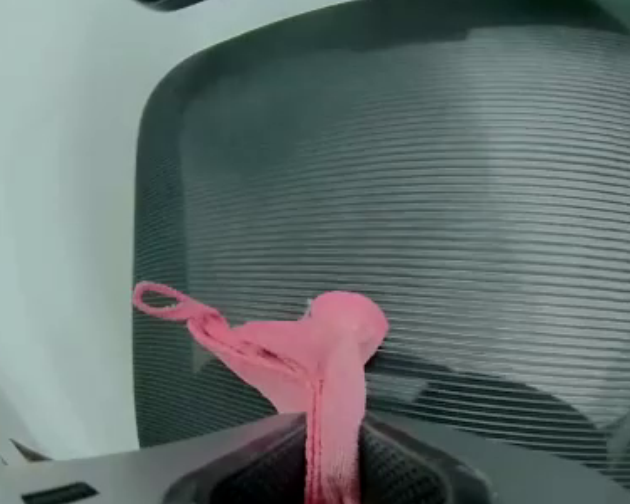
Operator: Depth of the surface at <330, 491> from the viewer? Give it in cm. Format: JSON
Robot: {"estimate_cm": 7.6}
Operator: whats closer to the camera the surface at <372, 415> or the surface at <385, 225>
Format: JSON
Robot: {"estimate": "surface at <372, 415>"}
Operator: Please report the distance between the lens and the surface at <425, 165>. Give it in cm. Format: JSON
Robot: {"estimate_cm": 14.6}
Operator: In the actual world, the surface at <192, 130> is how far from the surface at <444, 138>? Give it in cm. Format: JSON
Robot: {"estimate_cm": 23.3}
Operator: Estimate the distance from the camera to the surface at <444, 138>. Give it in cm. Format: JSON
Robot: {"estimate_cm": 14.4}
